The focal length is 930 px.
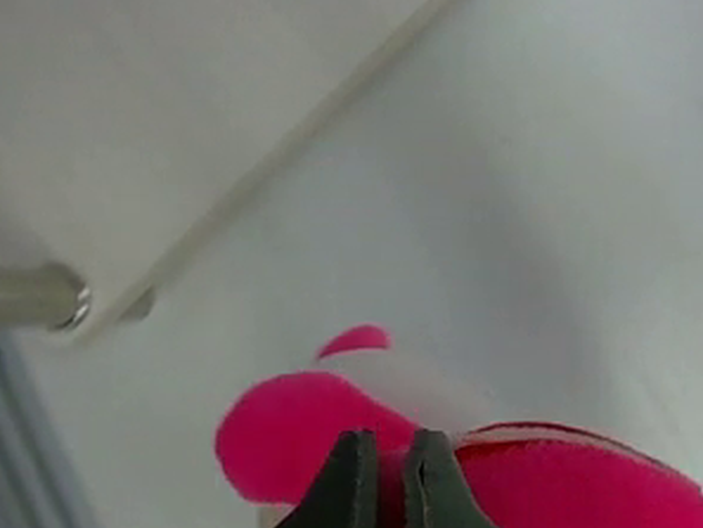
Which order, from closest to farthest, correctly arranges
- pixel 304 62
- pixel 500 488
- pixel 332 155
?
pixel 500 488 < pixel 304 62 < pixel 332 155

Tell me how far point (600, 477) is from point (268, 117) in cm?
27.5

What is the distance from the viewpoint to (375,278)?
438 mm

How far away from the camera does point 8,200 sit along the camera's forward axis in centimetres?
41.6

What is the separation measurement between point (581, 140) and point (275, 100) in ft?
0.451

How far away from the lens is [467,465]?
0.143 m

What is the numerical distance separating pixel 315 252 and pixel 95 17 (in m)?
0.141

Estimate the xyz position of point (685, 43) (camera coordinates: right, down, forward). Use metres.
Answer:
(0.146, -0.096, 0.407)

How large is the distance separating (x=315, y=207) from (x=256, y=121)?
0.070 meters

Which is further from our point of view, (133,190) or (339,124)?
(339,124)

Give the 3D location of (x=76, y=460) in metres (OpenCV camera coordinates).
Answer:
(-0.141, 0.101, 0.475)

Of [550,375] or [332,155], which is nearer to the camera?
[550,375]

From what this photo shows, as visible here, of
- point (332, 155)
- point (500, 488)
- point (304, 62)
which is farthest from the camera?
point (332, 155)

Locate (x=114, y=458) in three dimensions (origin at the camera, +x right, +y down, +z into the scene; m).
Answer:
(-0.120, 0.099, 0.469)

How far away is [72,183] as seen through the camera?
1.340ft

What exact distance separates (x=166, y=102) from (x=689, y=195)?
0.752ft

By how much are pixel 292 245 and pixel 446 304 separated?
0.263ft

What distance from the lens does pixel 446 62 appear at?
0.434 m

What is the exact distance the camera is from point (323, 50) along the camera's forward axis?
0.383 metres

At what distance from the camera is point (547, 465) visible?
14.1cm

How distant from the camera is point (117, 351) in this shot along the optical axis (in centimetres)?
47.1

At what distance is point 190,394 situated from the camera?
460 mm

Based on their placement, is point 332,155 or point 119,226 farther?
point 332,155
